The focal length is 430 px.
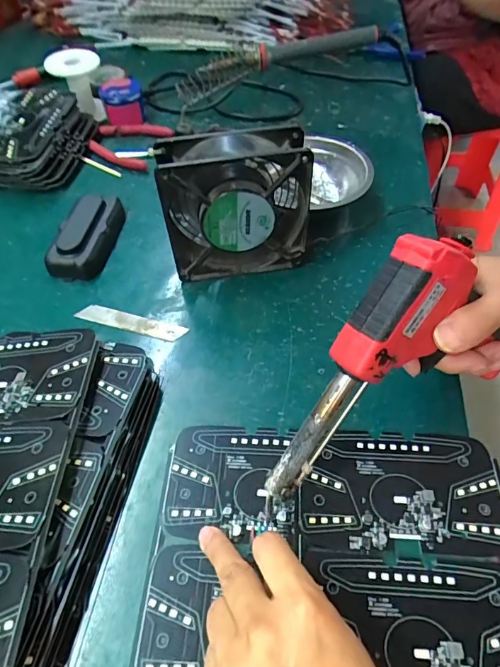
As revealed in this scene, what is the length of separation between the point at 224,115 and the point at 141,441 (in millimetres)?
451

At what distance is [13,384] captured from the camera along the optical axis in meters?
0.31

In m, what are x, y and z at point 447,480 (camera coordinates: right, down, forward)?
(0.131, 0.098, 0.284)

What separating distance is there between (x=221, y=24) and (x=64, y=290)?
1.698ft

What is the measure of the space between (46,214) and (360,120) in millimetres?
405

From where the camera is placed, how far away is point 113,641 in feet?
0.79

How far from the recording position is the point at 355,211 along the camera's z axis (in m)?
0.42

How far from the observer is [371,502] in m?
0.28

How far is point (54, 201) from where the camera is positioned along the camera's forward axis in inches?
18.73

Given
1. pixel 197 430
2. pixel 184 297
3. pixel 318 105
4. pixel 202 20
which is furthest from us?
pixel 202 20

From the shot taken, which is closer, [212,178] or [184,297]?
[212,178]

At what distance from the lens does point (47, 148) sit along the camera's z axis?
1.567 feet

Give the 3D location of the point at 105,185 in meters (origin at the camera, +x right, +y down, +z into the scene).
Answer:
(-0.167, -0.171, 0.495)

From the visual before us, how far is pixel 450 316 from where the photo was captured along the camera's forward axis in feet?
0.79

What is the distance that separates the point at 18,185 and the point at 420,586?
0.53 metres

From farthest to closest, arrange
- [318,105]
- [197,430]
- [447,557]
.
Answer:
[318,105]
[197,430]
[447,557]

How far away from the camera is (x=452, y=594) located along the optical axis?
0.25 m

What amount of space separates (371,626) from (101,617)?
15.4 centimetres

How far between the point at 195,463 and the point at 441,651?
17.6 centimetres

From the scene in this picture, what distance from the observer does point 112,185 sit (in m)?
0.49

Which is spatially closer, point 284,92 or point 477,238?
point 284,92

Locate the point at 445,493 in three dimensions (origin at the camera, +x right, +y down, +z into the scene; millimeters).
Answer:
(127, 104, 278)

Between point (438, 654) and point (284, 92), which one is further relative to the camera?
point (284, 92)
